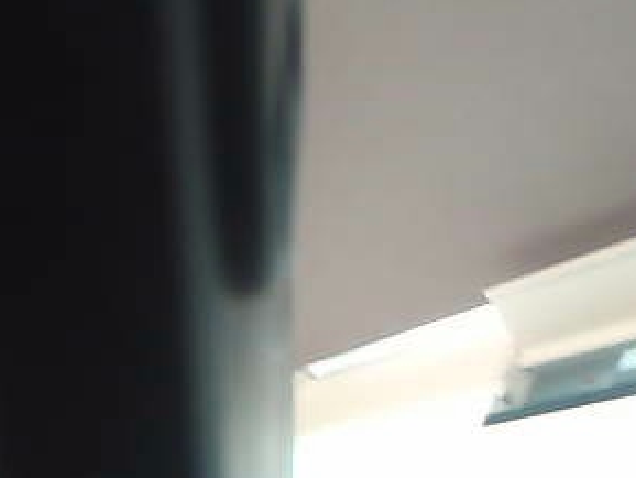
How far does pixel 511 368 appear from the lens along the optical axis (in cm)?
76.8

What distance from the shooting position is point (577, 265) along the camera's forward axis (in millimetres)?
709

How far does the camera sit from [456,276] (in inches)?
32.26

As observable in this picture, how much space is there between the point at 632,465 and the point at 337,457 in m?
0.32

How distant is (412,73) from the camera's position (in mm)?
722

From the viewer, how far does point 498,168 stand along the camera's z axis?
2.409 ft

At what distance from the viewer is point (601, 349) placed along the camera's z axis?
0.71 meters

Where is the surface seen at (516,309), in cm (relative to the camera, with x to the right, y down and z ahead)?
(15.1, 5.4, 75.8)

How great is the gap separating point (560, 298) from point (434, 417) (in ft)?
0.47

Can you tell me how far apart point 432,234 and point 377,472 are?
0.637 ft

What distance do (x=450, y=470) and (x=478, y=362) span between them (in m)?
0.13

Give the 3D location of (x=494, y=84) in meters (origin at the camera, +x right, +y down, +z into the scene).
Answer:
(0.121, -0.106, 0.693)

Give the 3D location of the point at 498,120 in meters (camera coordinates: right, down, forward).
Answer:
(0.127, -0.083, 0.709)

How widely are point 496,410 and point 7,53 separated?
27.97 inches

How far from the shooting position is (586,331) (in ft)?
2.38

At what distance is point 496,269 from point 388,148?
13.0cm

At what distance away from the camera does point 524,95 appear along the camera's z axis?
68.7 centimetres

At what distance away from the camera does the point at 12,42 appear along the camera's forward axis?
0.05m
